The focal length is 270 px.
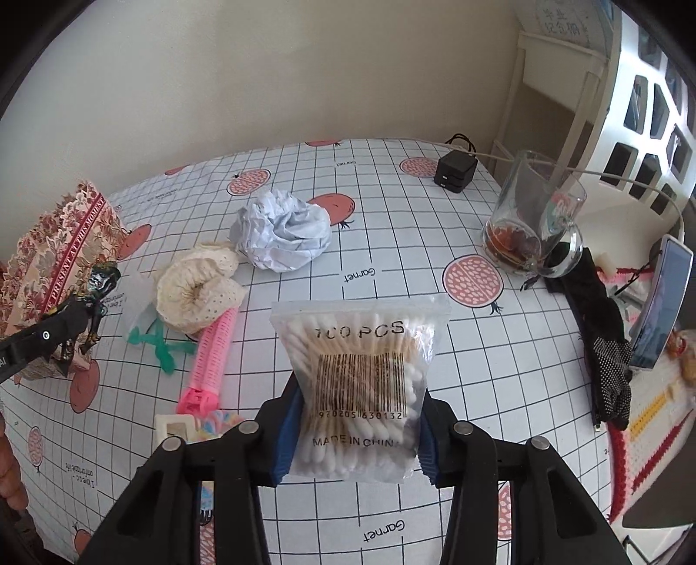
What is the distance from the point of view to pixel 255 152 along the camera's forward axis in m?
0.393

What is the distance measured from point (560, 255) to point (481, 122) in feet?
1.374

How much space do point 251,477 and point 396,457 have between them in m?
0.051

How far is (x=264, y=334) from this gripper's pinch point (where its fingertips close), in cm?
11.7

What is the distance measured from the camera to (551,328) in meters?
0.218

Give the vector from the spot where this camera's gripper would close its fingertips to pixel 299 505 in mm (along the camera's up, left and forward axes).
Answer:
(-104, 38, 19)

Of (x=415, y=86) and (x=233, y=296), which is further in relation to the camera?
(x=415, y=86)

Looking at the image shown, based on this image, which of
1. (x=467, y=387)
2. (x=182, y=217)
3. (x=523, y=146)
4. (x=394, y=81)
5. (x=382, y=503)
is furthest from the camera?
(x=523, y=146)

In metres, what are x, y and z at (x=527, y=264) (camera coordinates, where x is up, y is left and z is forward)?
(0.044, -0.182, 0.232)

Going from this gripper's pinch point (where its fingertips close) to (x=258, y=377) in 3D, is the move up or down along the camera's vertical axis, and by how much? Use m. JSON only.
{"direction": "down", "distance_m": 0.020}

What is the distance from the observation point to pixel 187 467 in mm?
61

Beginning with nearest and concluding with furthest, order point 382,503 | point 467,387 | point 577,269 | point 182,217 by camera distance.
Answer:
point 382,503 → point 467,387 → point 577,269 → point 182,217

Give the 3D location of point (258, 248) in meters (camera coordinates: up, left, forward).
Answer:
(0.048, 0.078, 0.210)

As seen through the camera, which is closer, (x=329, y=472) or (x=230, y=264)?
(x=329, y=472)

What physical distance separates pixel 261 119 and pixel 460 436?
1.823ft

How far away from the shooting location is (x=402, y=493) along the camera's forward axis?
153 mm

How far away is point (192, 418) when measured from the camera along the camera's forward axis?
155mm

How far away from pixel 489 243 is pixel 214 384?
294 mm

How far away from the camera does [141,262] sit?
0.266 meters

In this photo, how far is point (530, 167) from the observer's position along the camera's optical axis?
167 millimetres

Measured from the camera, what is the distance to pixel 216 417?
6.07 inches

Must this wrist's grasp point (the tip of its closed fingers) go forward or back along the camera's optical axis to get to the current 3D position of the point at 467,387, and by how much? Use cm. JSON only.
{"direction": "forward", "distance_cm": 6.4}

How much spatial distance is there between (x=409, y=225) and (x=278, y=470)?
27.4 centimetres

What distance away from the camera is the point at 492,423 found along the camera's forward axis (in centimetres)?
17.6

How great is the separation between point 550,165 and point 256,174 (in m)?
0.394

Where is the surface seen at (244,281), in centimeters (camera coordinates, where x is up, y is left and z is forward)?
(2.4, 10.5, 24.7)
